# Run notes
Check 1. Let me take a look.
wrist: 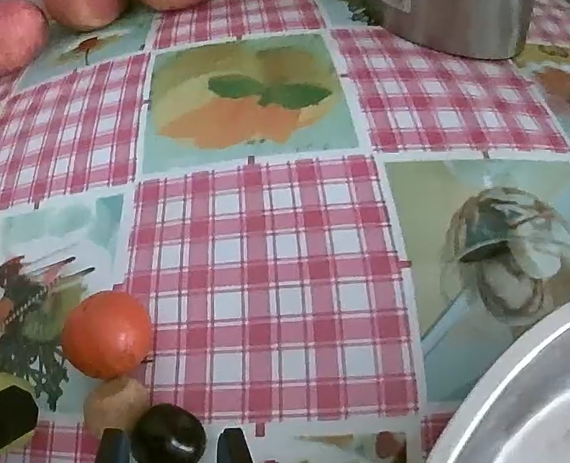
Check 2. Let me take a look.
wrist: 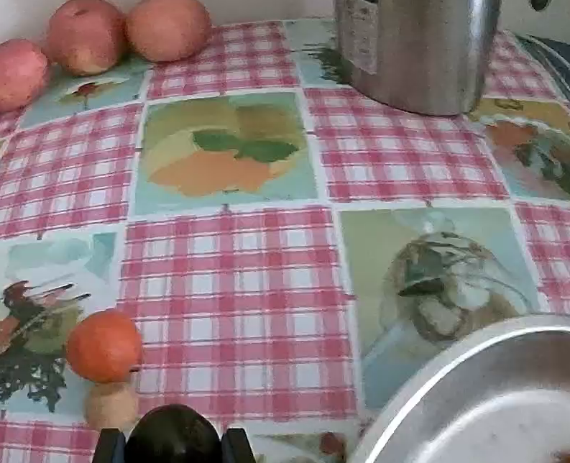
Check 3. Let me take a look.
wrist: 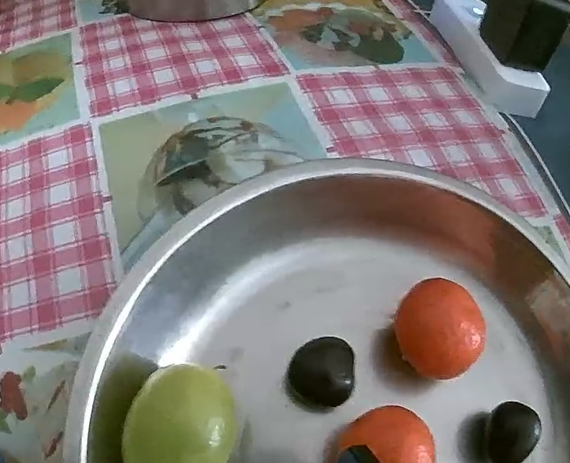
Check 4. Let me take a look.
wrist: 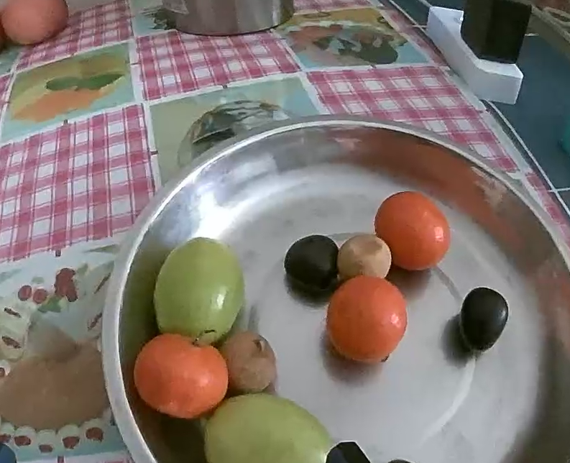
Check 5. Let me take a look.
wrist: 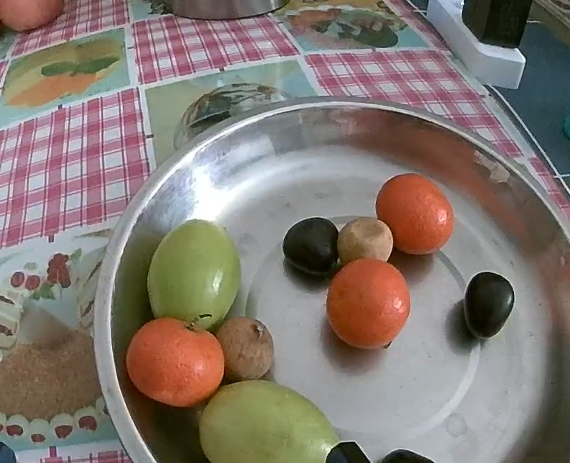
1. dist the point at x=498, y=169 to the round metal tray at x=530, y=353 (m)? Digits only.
0.095
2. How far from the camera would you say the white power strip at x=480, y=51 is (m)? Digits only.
0.306
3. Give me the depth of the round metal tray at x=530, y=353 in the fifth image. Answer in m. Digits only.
0.189
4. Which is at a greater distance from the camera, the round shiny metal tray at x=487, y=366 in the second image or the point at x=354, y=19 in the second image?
point at x=354, y=19 in the second image
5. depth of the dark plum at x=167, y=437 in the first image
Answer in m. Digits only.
0.134
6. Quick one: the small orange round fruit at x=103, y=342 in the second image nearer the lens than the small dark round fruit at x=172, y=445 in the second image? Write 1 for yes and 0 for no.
0
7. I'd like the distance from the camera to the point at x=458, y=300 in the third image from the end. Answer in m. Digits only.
0.162
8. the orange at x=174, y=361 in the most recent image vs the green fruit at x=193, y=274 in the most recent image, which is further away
green fruit
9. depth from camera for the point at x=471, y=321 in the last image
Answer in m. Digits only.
0.188
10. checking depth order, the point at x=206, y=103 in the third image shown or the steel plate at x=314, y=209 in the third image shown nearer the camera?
steel plate at x=314, y=209 in the third image shown
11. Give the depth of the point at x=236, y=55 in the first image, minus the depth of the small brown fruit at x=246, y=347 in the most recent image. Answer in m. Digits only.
0.104
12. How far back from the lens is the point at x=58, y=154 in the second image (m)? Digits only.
0.300
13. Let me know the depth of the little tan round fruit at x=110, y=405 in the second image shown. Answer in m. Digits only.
0.171
